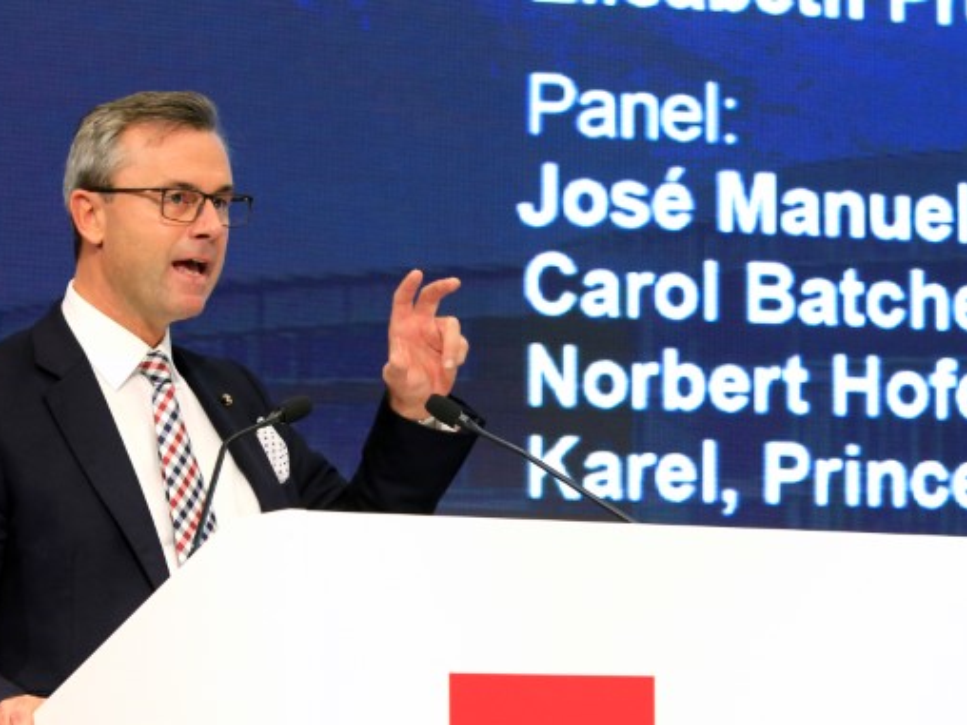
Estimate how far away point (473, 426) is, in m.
4.383
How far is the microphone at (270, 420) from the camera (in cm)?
424.6
